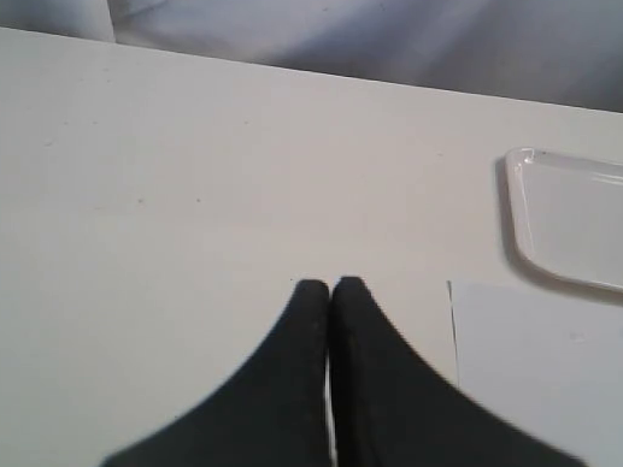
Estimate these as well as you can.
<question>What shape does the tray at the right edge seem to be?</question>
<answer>Rectangular with rounded corners</answer>
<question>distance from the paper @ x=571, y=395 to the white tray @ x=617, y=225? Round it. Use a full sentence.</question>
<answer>Measured point to point, the paper @ x=571, y=395 and the white tray @ x=617, y=225 are 22 cm apart.</answer>
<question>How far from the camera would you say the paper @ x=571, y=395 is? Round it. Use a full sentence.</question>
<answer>The depth of the paper @ x=571, y=395 is 36 cm.</answer>
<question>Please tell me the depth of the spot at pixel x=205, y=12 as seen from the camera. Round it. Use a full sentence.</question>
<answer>The distance from the camera to the spot at pixel x=205, y=12 is 90 cm.</answer>
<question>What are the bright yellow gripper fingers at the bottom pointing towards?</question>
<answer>The gripper fingers at the bottom aren't yellow but black, and they point towards the bare tabletop.</answer>
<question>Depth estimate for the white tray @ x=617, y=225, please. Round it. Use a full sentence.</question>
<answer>The picture puts the white tray @ x=617, y=225 at a depth of 52 cm.</answer>
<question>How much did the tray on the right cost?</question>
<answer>I can't tell the tray's price from a photo.</answer>
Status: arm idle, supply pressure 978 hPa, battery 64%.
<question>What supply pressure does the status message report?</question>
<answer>The status message reports a supply pressure of 978 hPa.</answer>
